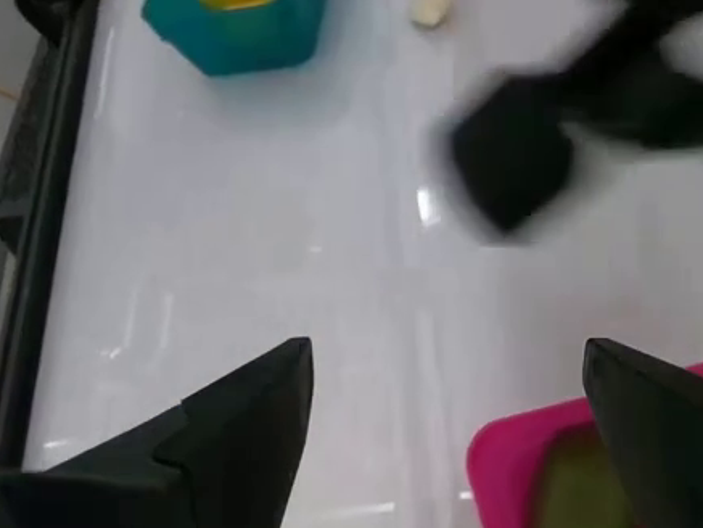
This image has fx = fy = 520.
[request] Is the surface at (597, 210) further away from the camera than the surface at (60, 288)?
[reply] no
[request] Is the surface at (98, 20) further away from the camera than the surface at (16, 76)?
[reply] no
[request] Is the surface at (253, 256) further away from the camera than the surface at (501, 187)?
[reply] yes
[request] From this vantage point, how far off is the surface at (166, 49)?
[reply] 0.506 m
